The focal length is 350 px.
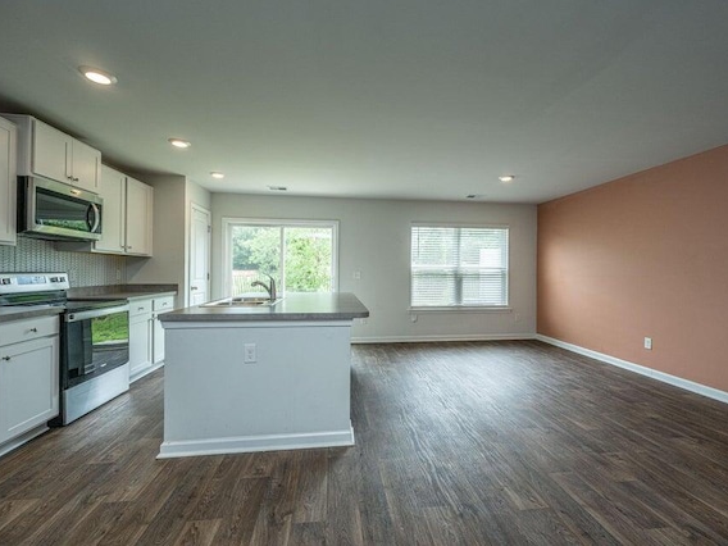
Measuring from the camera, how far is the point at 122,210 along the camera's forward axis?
389 centimetres

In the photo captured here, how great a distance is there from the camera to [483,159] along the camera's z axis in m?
3.62

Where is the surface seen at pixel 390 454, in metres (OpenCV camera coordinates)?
(0.17, 1.18, 2.27)

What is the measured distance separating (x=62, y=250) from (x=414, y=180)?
12.5 ft

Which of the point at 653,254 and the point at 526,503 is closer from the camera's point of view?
the point at 526,503

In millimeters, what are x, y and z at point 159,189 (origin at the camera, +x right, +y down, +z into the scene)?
(-2589, -1068, 4523)

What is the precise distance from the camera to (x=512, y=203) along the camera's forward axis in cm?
589

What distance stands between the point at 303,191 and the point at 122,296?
2.67 m

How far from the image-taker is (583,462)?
2148mm

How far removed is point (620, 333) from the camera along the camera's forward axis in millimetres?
4272

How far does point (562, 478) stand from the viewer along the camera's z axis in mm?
1982

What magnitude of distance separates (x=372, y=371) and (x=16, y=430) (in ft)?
9.69

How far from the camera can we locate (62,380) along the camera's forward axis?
2680 millimetres

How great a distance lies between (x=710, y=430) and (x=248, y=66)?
162 inches

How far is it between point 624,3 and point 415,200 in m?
4.27

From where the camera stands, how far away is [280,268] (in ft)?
18.2

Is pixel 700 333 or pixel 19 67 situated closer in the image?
pixel 19 67

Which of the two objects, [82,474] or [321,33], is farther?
[82,474]

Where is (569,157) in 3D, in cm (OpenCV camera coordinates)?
(210, -118, 349)

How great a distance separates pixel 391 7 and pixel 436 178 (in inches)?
117

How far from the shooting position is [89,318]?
2895mm

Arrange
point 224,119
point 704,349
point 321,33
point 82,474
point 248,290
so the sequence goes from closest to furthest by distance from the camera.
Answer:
1. point 321,33
2. point 82,474
3. point 224,119
4. point 704,349
5. point 248,290

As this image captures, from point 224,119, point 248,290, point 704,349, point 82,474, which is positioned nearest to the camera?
point 82,474
